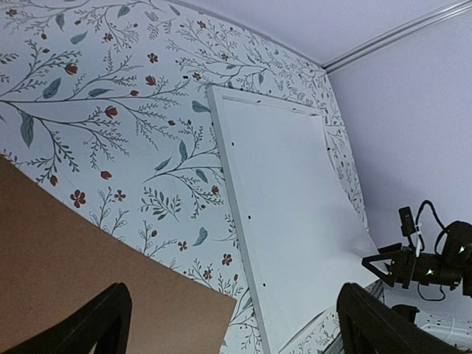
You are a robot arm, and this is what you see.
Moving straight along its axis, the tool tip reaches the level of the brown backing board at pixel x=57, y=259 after 0.070 m.
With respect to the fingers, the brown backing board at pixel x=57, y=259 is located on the left.
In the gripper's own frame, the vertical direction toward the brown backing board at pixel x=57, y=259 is down.
